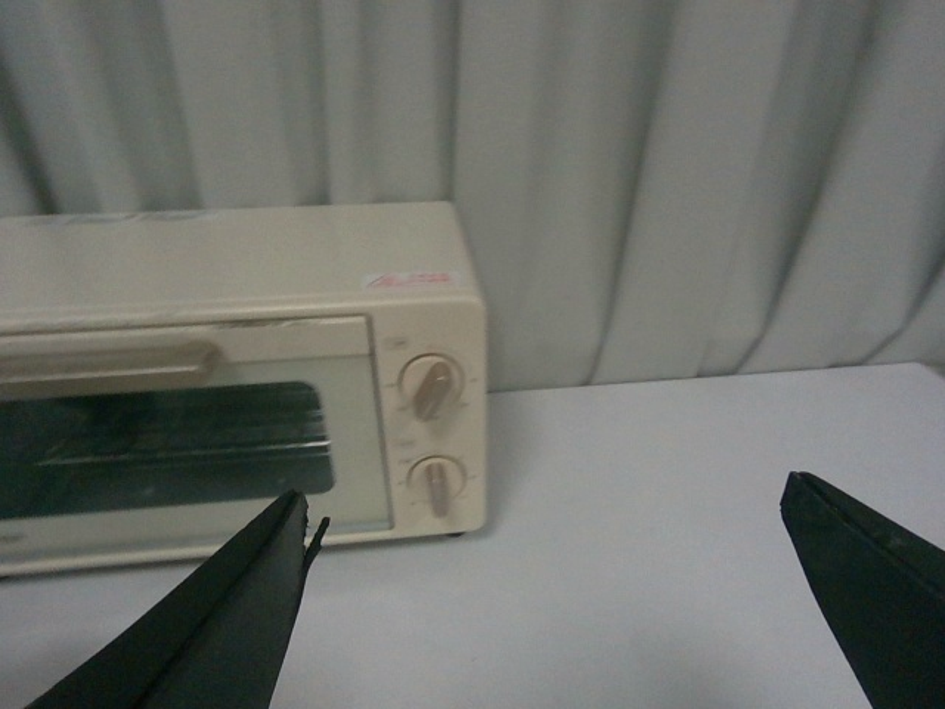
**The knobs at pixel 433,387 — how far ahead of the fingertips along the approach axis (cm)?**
about 20.4 cm

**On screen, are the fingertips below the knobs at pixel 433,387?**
yep

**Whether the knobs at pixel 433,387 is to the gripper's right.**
nope

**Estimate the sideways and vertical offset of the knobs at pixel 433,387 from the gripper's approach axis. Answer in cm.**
left by 3.1 cm, then down by 10.9 cm

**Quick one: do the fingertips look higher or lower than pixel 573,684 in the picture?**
higher

